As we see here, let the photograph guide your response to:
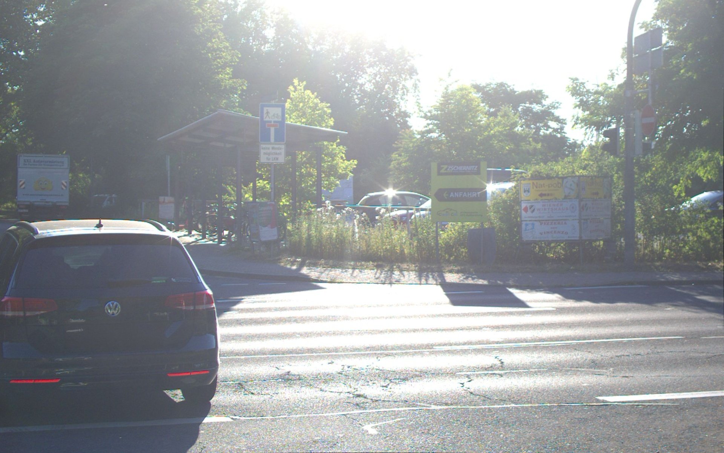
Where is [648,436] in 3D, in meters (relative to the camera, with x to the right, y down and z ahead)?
(2.03, 1.49, 9.05)

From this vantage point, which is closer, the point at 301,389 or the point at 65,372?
the point at 65,372

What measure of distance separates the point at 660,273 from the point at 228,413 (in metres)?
16.8

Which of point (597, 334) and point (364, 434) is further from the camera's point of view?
point (597, 334)

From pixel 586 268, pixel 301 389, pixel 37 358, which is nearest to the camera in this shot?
pixel 37 358

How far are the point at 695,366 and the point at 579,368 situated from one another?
1.17 meters

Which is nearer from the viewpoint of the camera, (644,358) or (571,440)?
(571,440)

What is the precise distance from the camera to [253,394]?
1122 centimetres

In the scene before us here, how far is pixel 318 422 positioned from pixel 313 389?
1.82 m

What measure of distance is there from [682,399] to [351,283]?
13.9m

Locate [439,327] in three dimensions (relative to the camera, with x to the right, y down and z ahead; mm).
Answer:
(1047, 1368, 16903)

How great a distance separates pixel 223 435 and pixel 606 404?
3309 millimetres

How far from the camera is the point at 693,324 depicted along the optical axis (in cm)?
1714

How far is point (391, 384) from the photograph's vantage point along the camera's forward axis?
1180 cm

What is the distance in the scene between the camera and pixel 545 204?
26.9 meters

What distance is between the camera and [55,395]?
865 centimetres

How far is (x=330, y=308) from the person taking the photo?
2015 cm

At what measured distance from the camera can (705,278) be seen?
81.5 ft

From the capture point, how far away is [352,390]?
37.4 ft

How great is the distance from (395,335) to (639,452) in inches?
292

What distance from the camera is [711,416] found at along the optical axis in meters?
9.87

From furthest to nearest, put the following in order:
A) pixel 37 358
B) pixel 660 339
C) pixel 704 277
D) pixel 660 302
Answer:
pixel 704 277 > pixel 660 302 > pixel 660 339 > pixel 37 358

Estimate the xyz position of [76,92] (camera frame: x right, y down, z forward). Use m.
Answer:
(-14.32, -6.49, 65.43)
